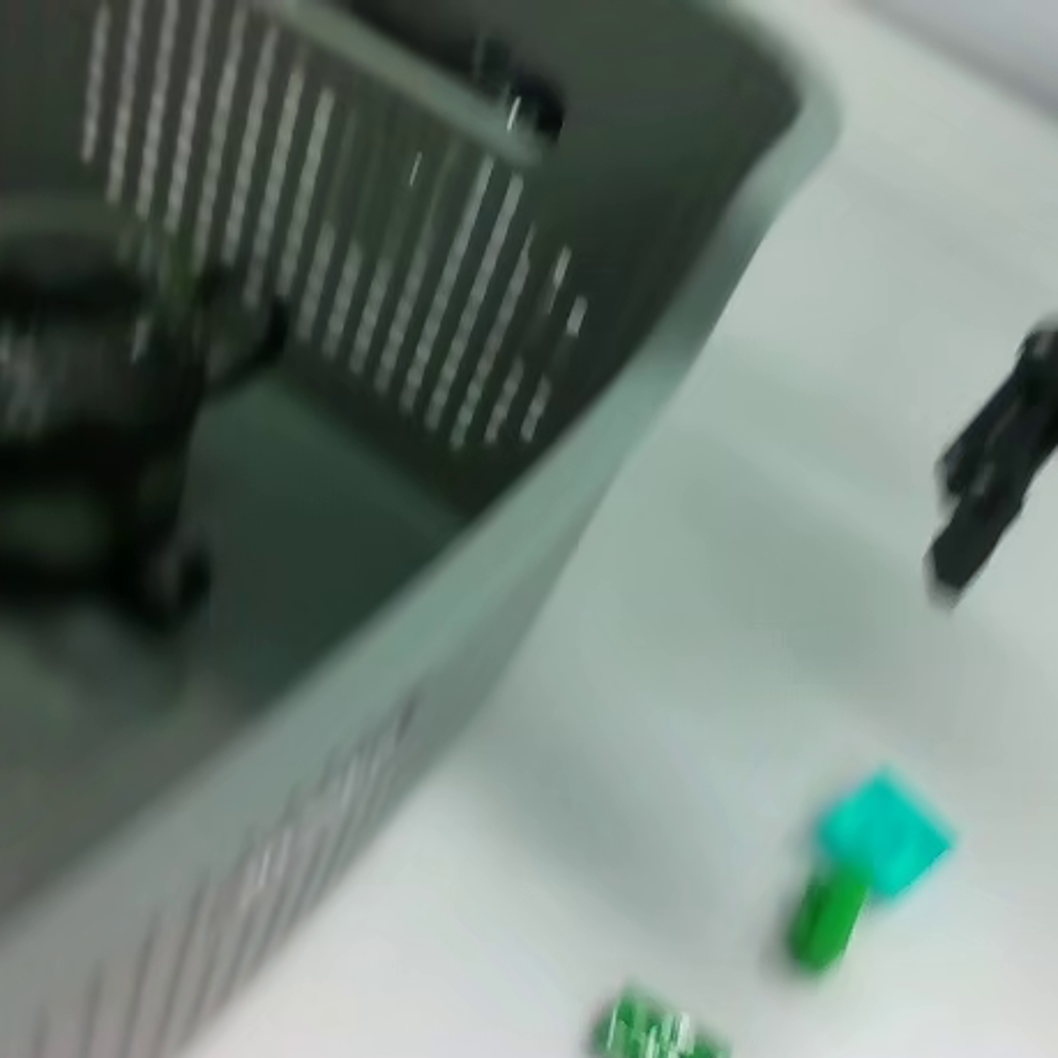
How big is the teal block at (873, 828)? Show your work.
True span ≈ 2.9 cm
Opposite edges: (846, 801), (921, 876)
Span in the image = √((921 - 846)² + (876 - 801)²) = 106 px
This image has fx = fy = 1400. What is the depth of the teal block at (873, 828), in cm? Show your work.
Distance from the camera = focal length × true span / span in the image = 1400 × 2.9 / 106 = 38.3 cm
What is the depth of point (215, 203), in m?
0.42
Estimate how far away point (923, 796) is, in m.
0.44
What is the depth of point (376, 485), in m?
0.44
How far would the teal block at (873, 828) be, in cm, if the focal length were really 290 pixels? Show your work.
Distance from the camera = focal length × true span / span in the image = 290 × 2.9 / 106 = 7.9 cm
